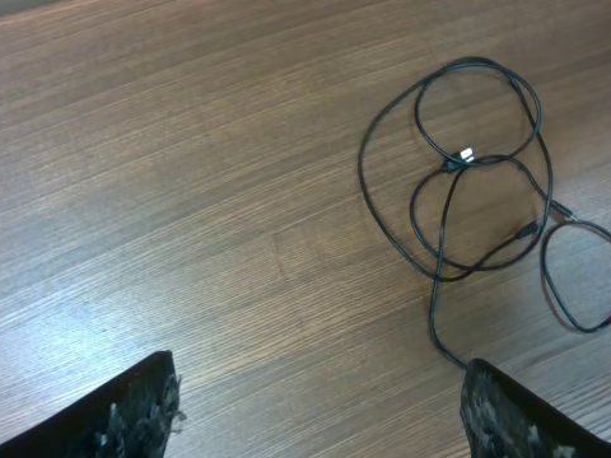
lens-to-surface at (325, 439) distance: 0.338 meters
more distant: the surface at (150, 434) or the surface at (346, 406): the surface at (346, 406)
camera range to the surface at (55, 173): 0.370 meters
viewer distance to the surface at (542, 74): 0.409 meters
the surface at (239, 200) z-depth: 0.372 meters
the surface at (252, 298) depth (from camera): 0.357 meters
